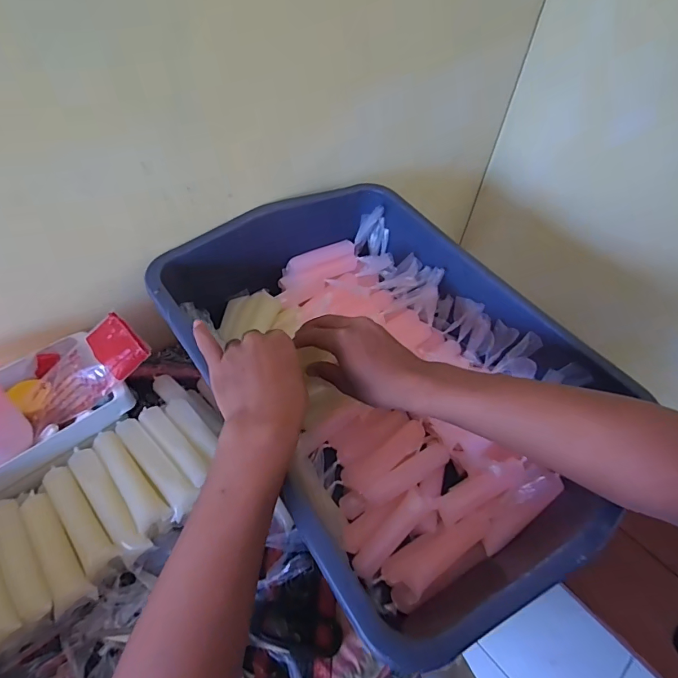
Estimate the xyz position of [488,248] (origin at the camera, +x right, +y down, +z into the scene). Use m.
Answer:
(0.437, -0.265, 1.250)

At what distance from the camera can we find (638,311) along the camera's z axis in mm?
881

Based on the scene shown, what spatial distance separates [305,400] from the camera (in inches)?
14.66

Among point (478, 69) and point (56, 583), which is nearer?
point (56, 583)

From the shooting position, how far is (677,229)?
2.368 feet

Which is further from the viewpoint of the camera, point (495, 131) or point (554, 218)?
point (554, 218)

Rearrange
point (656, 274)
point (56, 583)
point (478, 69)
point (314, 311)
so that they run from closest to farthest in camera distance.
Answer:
1. point (56, 583)
2. point (314, 311)
3. point (478, 69)
4. point (656, 274)

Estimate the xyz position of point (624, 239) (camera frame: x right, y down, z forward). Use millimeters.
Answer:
(567, -198, 854)

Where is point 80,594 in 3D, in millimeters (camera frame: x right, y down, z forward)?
(-225, 223, 365)

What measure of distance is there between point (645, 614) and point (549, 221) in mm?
808

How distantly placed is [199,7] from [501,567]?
749mm

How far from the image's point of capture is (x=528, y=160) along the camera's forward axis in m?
1.039

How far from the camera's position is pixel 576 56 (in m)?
0.834

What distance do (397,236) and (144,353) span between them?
374 mm

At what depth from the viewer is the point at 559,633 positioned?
2.957 feet

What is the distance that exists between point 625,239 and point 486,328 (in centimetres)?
53.3

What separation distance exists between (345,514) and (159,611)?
226 millimetres

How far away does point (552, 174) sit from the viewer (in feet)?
3.250

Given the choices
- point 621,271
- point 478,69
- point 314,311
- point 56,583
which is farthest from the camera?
point 621,271

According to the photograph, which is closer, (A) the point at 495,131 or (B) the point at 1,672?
(B) the point at 1,672

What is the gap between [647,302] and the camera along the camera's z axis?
852 millimetres

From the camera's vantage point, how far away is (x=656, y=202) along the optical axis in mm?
750

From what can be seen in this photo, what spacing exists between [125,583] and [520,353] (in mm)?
484
